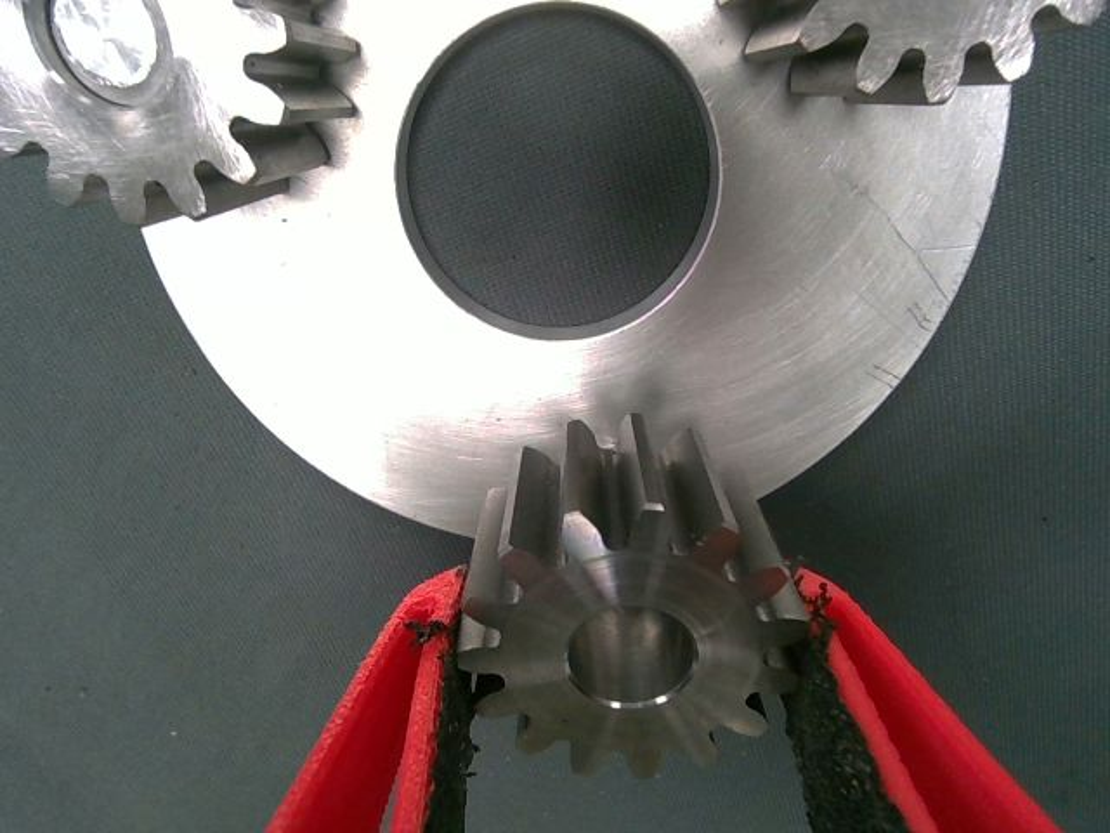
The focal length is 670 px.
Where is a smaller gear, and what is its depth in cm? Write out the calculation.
Location: (626, 611)
Edges: (596, 769), (675, 440)
Apparent span = √((675 - 596)² + (769 - 440)²) = 338 px
Actual span ≈ 4.5 cm
Distance from the camera = focal length · actual span / apparent span = 670 · 4.5 / 338 = 8.9 cm
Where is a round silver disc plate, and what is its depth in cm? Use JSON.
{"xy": [819, 282], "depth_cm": 10.8}
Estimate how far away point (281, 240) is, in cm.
10.6
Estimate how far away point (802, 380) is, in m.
0.115
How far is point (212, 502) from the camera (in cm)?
13.6
